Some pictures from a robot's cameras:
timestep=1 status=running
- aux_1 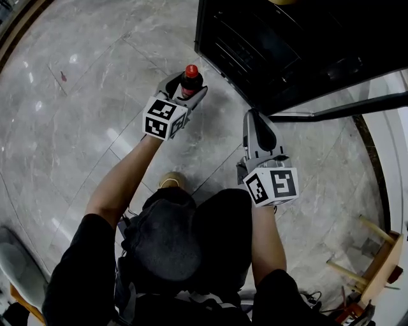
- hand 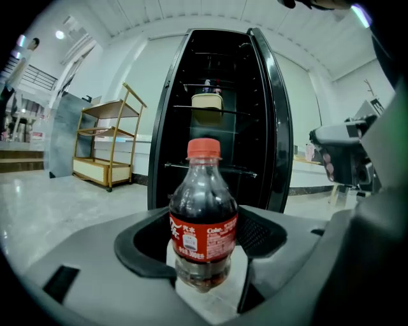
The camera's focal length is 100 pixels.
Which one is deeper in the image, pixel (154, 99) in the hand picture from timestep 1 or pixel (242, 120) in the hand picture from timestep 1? pixel (154, 99) in the hand picture from timestep 1
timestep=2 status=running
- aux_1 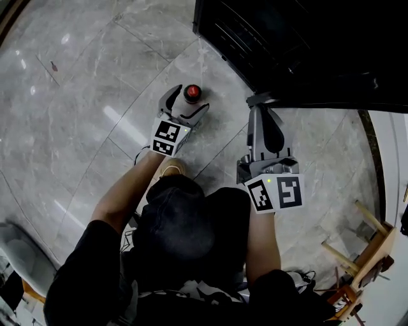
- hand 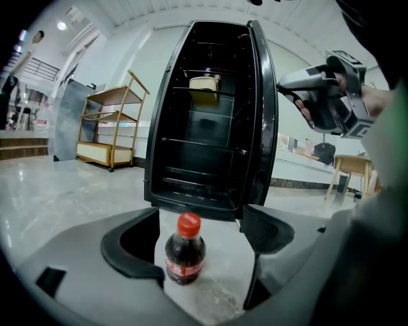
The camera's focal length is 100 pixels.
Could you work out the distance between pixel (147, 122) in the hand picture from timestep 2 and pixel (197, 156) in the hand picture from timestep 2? 0.717 m
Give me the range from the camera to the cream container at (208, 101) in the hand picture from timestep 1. 0.291 m
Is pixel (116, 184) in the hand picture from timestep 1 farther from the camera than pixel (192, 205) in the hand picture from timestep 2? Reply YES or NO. YES
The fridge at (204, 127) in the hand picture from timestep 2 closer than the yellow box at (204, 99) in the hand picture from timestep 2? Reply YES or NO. NO
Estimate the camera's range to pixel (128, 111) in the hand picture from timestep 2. 0.823 m
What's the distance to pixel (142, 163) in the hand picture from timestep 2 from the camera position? 0.871 m
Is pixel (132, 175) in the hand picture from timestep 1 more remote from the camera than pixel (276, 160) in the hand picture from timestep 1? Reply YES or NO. YES
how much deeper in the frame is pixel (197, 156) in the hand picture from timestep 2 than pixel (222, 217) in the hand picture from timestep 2 0.168 m
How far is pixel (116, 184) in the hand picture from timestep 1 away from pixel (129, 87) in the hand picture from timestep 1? 0.839 m
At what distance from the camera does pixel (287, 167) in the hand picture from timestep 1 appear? 0.206 m
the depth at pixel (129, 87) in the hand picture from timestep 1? 0.535 m
